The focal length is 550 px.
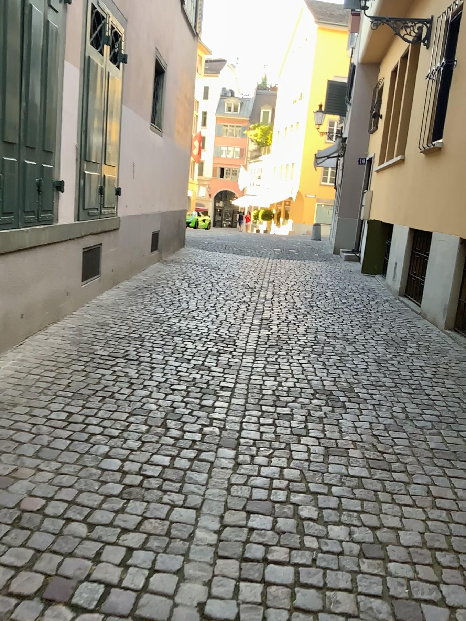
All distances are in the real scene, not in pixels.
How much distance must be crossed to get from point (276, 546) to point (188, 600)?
429mm

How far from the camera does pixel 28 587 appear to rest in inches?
67.4

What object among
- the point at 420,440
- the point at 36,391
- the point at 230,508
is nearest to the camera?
the point at 230,508

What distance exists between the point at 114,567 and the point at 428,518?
1.27 m

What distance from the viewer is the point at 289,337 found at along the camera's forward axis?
499 cm

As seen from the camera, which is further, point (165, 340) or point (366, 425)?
point (165, 340)

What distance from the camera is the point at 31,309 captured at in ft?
13.8

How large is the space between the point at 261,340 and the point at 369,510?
2.64 meters

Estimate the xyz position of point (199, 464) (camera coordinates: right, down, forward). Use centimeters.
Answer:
(-16, 73, 261)

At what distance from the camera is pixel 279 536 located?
6.84 feet

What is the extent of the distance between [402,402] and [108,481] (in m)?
2.09

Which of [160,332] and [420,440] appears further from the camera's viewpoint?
[160,332]

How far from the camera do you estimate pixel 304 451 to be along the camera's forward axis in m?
2.81

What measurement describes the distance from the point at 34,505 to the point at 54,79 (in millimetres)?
3263

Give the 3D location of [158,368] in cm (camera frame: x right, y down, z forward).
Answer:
(-53, 41, 389)

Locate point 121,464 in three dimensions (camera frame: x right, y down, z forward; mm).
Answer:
(-510, 704, 2517)

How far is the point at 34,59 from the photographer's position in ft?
12.7

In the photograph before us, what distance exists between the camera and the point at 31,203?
405cm

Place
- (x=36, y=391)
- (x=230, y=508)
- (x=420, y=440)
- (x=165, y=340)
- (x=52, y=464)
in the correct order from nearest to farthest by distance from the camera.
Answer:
(x=230, y=508) < (x=52, y=464) < (x=420, y=440) < (x=36, y=391) < (x=165, y=340)

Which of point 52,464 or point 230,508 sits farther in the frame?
point 52,464

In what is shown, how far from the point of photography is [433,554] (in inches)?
79.9

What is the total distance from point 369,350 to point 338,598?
3.19 meters

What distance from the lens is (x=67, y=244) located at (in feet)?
16.0
